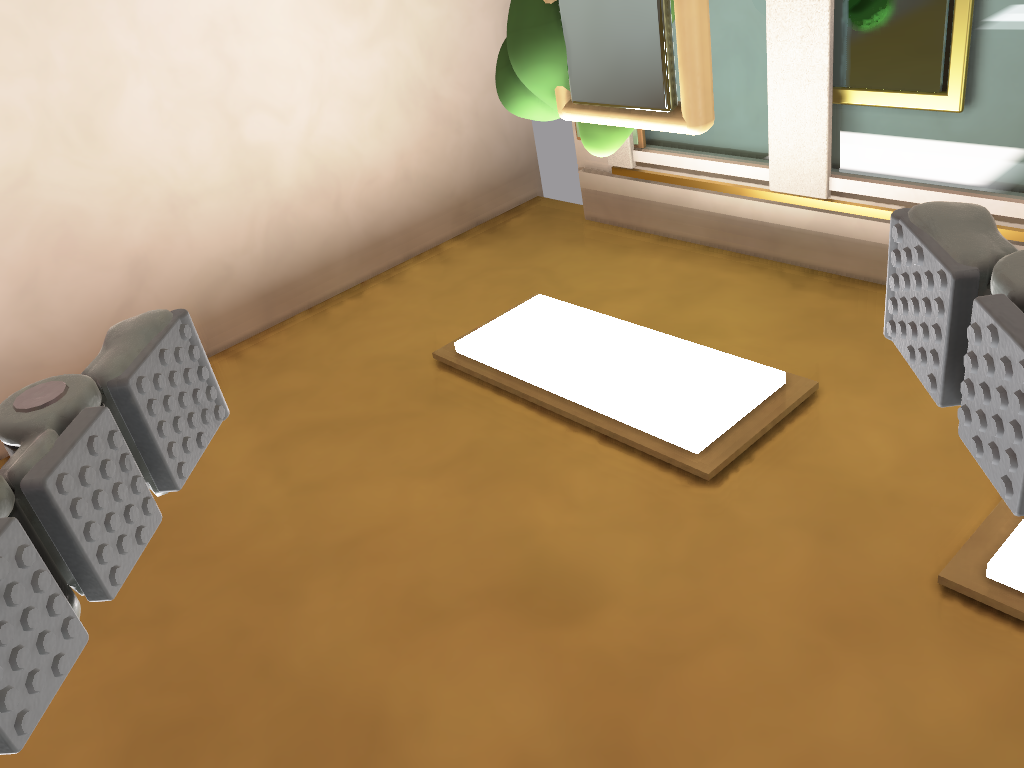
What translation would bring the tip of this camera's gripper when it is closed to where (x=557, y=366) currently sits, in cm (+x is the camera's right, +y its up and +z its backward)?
(19.1, 6.4, -359.1)

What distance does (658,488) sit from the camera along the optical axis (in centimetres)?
310.1

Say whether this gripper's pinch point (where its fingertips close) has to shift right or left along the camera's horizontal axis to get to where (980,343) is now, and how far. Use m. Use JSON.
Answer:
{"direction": "right", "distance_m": 0.056}

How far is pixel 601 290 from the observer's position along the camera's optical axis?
14.797 feet

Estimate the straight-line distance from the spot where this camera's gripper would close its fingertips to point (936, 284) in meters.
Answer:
0.062

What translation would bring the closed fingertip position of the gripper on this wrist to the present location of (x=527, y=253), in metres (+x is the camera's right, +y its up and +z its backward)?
(0.087, 0.748, -4.934)

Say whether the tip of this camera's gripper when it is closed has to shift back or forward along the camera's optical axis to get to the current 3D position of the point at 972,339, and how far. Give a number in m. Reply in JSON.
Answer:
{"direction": "back", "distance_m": 0.039}

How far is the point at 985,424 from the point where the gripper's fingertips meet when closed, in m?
0.070

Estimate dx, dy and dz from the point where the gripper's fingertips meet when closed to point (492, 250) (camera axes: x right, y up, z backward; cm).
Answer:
(-12.0, 78.5, -506.3)

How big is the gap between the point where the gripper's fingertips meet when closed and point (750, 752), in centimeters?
231.2

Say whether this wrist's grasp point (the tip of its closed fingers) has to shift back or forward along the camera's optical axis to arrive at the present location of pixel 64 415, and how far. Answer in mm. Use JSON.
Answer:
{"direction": "back", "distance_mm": 25}

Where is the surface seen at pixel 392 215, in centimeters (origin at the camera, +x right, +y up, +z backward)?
(-70.4, 99.2, -514.8)

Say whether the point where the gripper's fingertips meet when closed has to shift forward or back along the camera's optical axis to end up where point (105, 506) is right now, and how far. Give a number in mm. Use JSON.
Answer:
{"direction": "back", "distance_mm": 27}

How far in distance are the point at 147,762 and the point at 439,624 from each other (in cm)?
90.3

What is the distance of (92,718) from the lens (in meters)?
2.646

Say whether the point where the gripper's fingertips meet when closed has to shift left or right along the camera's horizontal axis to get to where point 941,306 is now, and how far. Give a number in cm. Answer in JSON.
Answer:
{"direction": "right", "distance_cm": 5.6}

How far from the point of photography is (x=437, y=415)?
376.2cm

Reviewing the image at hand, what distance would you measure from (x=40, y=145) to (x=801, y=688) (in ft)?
12.132

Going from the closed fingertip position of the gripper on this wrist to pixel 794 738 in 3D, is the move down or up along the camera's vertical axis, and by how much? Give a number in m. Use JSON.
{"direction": "down", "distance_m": 0.901}

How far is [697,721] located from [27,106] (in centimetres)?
360.2
